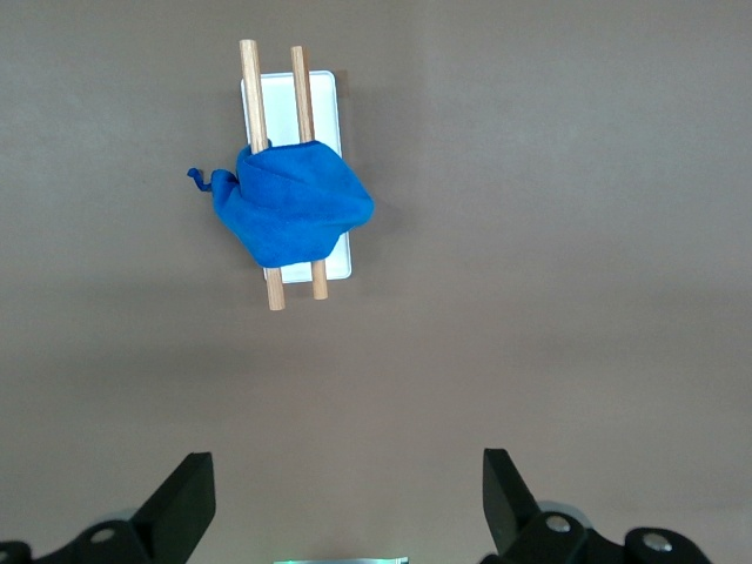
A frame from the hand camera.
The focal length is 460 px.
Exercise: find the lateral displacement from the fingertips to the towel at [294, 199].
6.7 centimetres left
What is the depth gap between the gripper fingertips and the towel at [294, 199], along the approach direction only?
about 25.8 centimetres
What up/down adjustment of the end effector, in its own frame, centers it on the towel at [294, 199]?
11.9 centimetres up
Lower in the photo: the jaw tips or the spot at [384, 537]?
the spot at [384, 537]
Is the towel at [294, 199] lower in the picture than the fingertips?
no
